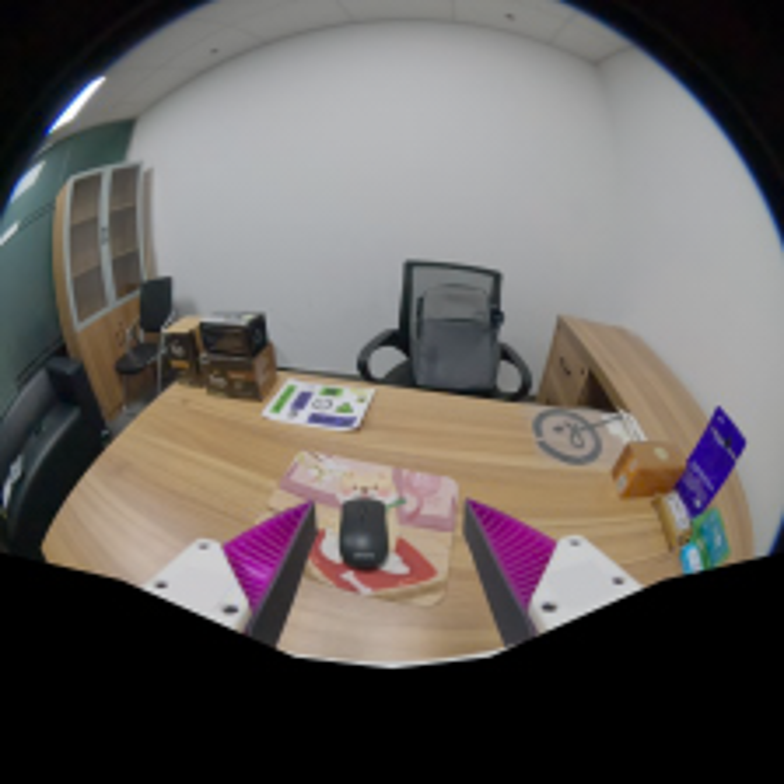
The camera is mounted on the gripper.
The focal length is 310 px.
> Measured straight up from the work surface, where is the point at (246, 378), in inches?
2.2 inches.
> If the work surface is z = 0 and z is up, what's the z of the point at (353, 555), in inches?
1.3 inches.
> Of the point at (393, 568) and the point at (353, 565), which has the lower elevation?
The point at (393, 568).
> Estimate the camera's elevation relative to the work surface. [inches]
14.3 inches.
